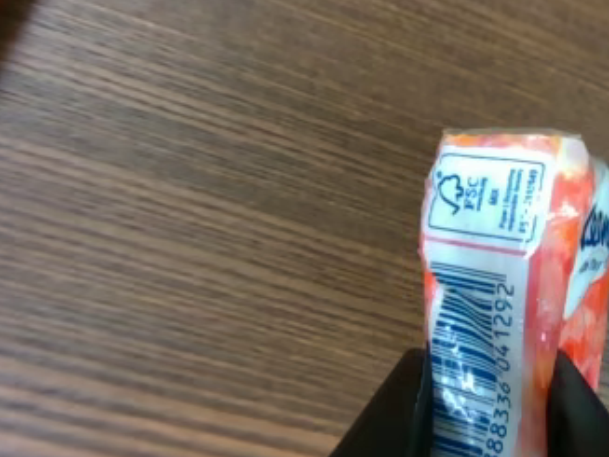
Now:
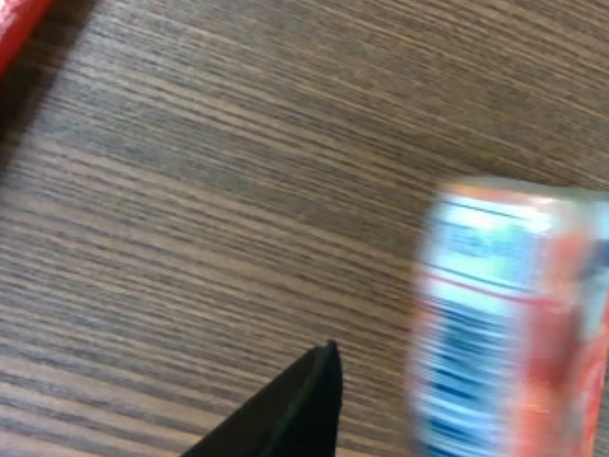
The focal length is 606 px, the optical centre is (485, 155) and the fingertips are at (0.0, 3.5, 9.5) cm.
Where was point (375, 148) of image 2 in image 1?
[322, 134]
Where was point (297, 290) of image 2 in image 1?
[246, 274]
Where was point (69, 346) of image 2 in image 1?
[18, 335]
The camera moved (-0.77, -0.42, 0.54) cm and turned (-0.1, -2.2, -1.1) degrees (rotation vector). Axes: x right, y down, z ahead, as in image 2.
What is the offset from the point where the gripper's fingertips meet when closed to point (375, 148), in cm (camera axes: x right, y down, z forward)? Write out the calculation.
Match in image 1: (322, 134)
Lens distortion: small
With the camera's turn undone = (322, 134) rotated by (0.1, 2.2, 1.1) degrees = (347, 130)
Parallax in x = 347 - 375 = -28 px
Pixels from centre = 347 - 485 = -138 px
Depth = (focal length × move right - pixels from centre × move ahead) / parallax = (606 × (-0.77) - (-138) × 0.54) / (-28) = (-466.62 - (-74.52)) / (-28) = -392.1 / (-28) = 14.0 cm
Right of the camera = (x - centre x) × depth / focal length = (375 - 485) × 14.0 / 606 = -2.5 cm
Down from the camera = (y - centre y) × depth / focal length = (148 - 155) × 14.0 / 606 = -0.2 cm
Offset = (right, down, depth) - fingertips = (-2.5, -0.2, 14.0) - (0.0, 3.5, 9.5) = (-2.5, -3.7, 4.5) cm
If I closed now, would that point be between the fingertips? no
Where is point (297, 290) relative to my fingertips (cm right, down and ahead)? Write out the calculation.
Match in image 1: (246, 274)
Lens distortion: small
With the camera's turn undone = (246, 274) rotated by (0.1, 2.2, 1.1) degrees = (270, 267)
Parallax in x = 270 - 297 = -27 px
Pixels from centre = 270 - 485 = -215 px
Depth = (focal length × move right - pixels from centre × move ahead) / parallax = (606 × (-0.77) - (-215) × 0.54) / (-27) = (-466.62 - (-116.1)) / (-27) = -350.52 / (-27) = 13.0 cm
Right of the camera = (x - centre x) × depth / focal length = (297 - 485) × 13.0 / 606 = -4.0 cm
Down from the camera = (y - centre y) × depth / focal length = (290 - 155) × 13.0 / 606 = 2.9 cm
Offset = (right, down, depth) - fingertips = (-4.0, 2.9, 13.0) - (0.0, 3.5, 9.5) = (-4.0, -0.6, 3.5) cm
If I closed now, would that point be between the fingertips? no
